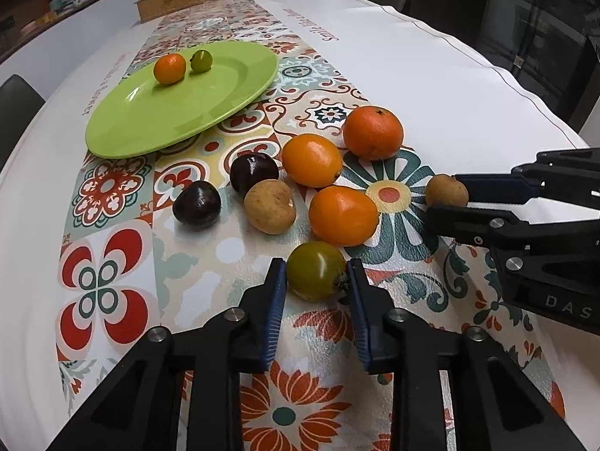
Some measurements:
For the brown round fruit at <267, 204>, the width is 2.5 cm.
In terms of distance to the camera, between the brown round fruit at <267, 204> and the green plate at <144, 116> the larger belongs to the green plate.
